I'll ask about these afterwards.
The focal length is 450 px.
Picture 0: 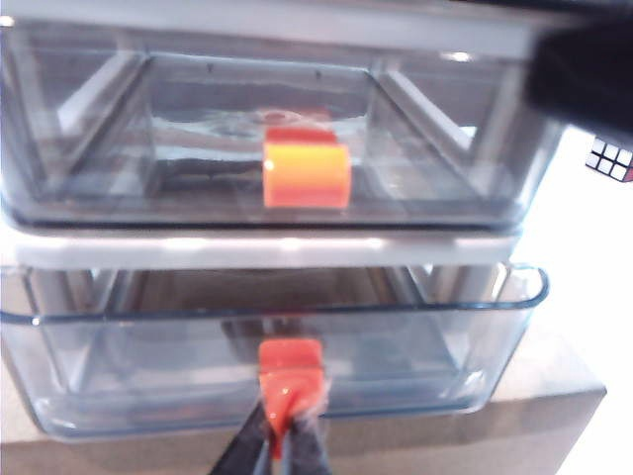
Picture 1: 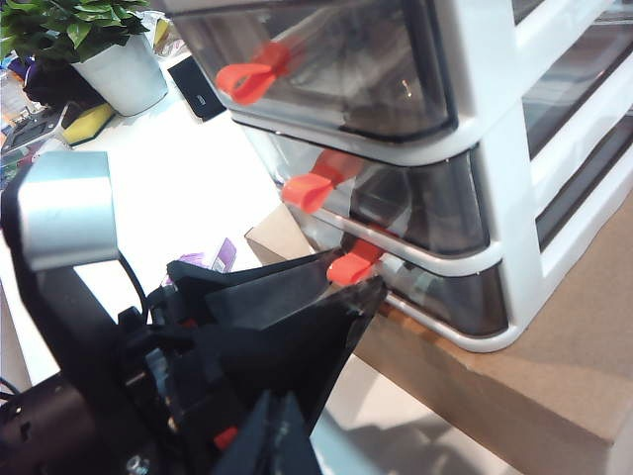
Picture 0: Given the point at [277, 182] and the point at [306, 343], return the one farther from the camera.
It would be the point at [306, 343].
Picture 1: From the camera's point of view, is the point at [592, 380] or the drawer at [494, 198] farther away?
The point at [592, 380] is farther.
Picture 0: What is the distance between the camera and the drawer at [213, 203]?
I'd say 9.6 cm.
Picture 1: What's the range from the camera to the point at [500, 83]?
It's 11.6 cm away.
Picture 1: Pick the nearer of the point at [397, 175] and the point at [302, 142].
Pretty sure it's the point at [397, 175].
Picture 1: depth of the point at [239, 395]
I'd estimate 15.6 cm.
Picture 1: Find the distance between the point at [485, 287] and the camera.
15.9 cm.
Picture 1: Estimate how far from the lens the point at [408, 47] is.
Roughly 10.5 cm.
